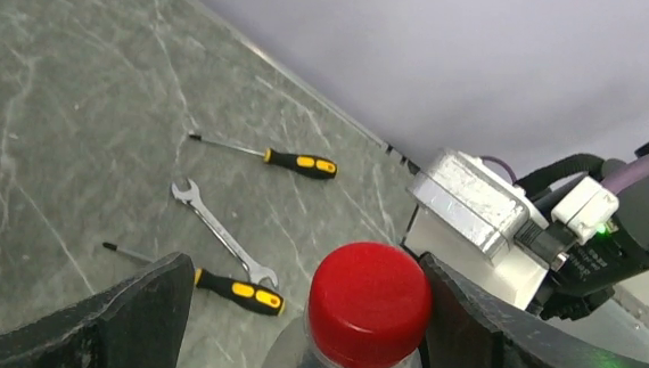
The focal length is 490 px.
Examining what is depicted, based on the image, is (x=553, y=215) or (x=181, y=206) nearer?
(x=553, y=215)

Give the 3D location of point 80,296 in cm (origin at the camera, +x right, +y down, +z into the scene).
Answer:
(-23.8, 11.0, 47.2)

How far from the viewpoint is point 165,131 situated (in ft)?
2.01

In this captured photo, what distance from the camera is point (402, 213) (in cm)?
73.4

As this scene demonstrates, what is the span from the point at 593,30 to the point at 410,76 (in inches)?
9.69

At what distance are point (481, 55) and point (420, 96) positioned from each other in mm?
113

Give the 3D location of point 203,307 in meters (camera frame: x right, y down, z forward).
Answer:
(-0.130, 0.132, 0.523)

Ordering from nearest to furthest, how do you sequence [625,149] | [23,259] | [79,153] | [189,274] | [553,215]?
1. [189,274]
2. [553,215]
3. [23,259]
4. [79,153]
5. [625,149]

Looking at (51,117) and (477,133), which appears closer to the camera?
(51,117)

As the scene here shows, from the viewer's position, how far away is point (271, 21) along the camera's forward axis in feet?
2.55

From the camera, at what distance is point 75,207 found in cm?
51.3

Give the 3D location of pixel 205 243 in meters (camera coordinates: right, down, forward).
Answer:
(-0.136, 0.068, 0.562)

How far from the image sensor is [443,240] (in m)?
0.20

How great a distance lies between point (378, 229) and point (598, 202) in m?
0.53

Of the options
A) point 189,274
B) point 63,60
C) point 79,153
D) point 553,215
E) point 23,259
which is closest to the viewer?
point 189,274

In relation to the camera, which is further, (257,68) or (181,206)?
(257,68)

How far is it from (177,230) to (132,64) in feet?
0.79

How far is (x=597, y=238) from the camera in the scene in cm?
22.3

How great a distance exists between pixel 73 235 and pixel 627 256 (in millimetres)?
484

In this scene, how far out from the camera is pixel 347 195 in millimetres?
702

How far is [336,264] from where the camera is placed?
5.03 inches

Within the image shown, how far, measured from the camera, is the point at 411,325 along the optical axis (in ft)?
0.40

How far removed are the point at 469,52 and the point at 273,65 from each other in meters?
0.29
